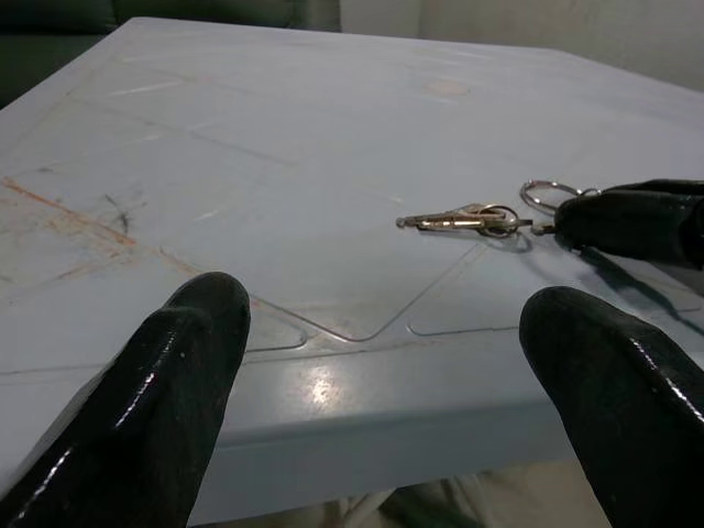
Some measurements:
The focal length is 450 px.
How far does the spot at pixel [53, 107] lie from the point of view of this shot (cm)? about 33.9 centimeters
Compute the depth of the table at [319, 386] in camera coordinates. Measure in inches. about 5.6 inches
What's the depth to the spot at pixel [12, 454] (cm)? about 11.3 centimeters
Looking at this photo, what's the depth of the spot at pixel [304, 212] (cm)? about 23.4 centimeters
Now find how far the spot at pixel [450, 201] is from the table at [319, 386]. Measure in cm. about 15.3 centimeters
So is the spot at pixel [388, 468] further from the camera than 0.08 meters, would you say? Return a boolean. true
